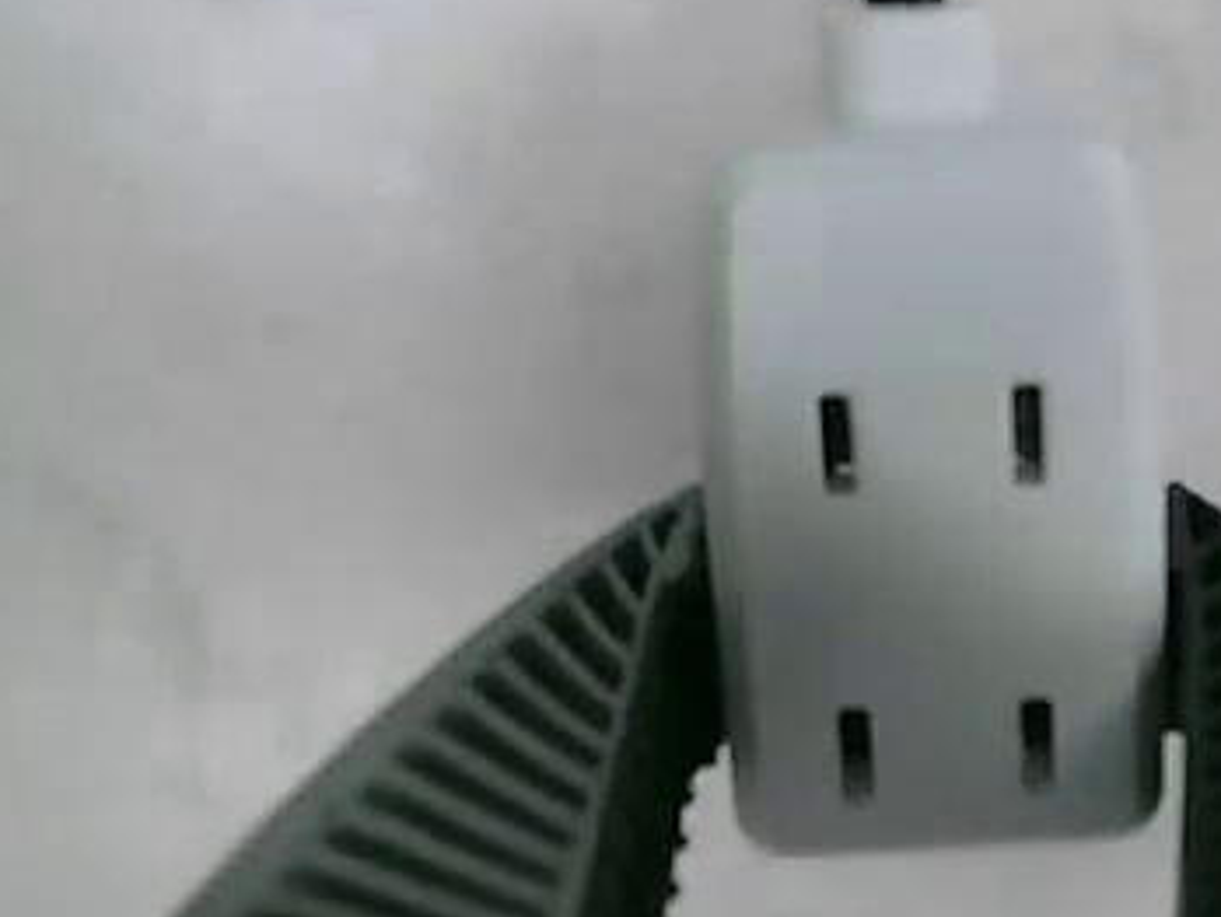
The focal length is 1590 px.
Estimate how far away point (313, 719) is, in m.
0.175
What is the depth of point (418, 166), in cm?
13.6
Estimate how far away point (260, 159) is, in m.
0.136
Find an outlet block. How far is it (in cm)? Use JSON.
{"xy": [932, 295], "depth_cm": 10.6}
